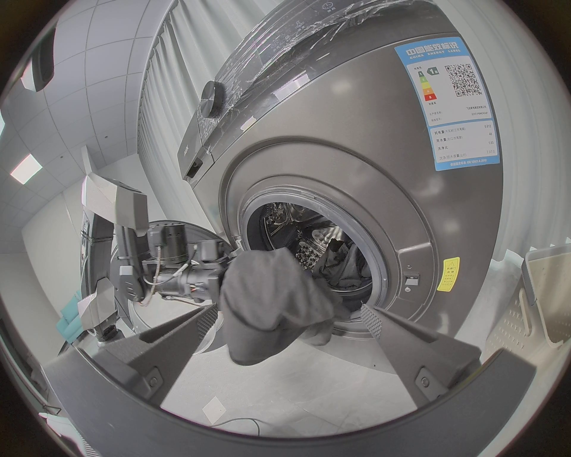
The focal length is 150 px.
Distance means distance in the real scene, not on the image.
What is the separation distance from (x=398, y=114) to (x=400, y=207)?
87mm

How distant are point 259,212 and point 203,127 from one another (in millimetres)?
200

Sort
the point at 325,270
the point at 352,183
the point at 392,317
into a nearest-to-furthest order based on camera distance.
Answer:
the point at 392,317 → the point at 352,183 → the point at 325,270

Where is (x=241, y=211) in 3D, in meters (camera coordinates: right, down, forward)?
(-0.094, -0.036, 0.317)

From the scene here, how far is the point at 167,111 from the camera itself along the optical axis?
1.097 m

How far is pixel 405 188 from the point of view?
0.120m

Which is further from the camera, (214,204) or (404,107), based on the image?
(214,204)

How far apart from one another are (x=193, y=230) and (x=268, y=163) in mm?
268

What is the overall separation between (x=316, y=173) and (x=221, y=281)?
0.182 m

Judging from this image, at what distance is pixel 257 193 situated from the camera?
0.253m

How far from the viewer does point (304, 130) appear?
0.483 feet

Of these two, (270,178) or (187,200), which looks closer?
(270,178)

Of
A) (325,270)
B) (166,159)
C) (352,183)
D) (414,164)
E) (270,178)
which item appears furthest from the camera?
(166,159)

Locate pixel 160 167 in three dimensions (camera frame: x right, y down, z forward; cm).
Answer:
(-194.5, -95.0, 188.7)

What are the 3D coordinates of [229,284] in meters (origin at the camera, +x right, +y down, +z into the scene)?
(-0.062, 0.062, 0.159)

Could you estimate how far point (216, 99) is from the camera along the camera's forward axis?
0.167 metres

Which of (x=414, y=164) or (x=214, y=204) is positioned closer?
(x=414, y=164)

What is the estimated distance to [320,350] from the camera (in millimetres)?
503

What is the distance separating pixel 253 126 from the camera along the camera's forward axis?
0.577ft

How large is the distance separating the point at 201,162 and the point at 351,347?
1.974ft

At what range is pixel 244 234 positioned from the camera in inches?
13.89

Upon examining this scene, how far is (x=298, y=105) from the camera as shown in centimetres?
13.3

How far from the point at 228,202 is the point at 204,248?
148 millimetres
